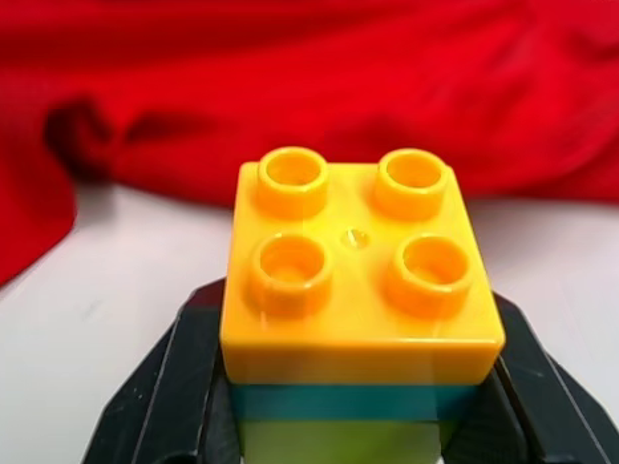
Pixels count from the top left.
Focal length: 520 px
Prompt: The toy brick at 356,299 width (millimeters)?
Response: 33 mm

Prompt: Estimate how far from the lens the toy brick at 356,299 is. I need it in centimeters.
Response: 6.4 cm

